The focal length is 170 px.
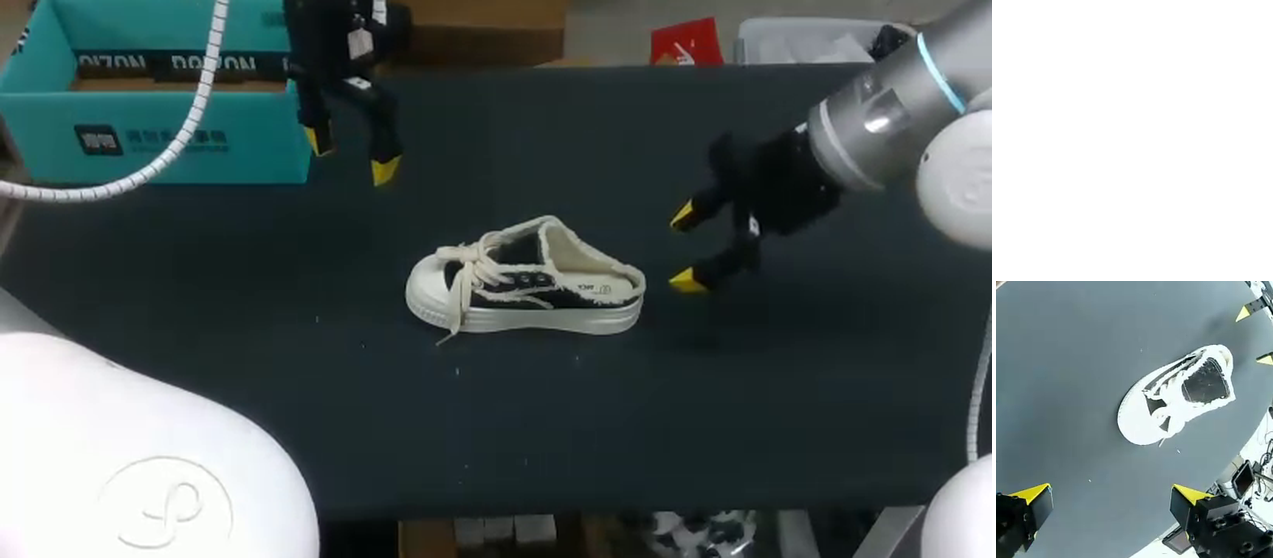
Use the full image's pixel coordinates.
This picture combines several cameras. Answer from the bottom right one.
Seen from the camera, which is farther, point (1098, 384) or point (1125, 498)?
point (1125, 498)

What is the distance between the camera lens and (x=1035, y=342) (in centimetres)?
24.6

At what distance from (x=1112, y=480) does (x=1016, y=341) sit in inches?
12.68

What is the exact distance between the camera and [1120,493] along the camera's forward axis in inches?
12.06

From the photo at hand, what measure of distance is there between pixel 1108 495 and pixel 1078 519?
8.6 cm

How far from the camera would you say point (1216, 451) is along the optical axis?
35.5 centimetres

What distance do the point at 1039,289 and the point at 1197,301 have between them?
0.354 meters

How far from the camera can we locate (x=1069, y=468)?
279 millimetres

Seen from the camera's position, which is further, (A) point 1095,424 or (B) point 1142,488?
(B) point 1142,488

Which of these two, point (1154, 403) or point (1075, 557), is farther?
point (1075, 557)

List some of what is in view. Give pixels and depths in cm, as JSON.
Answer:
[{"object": "shoe", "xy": [1183, 395], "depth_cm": 23.1}]

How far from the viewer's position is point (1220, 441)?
0.356 meters

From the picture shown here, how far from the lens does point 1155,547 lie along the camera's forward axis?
4.168ft

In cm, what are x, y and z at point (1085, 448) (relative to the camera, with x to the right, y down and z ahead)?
(-8.4, 5.0, 28.3)

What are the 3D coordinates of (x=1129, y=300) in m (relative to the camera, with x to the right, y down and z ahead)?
(-0.001, -0.239, 0.281)

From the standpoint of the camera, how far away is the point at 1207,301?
0.326 metres

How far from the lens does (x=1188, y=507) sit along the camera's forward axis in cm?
8.1

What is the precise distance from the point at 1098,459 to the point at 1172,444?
14.2 cm
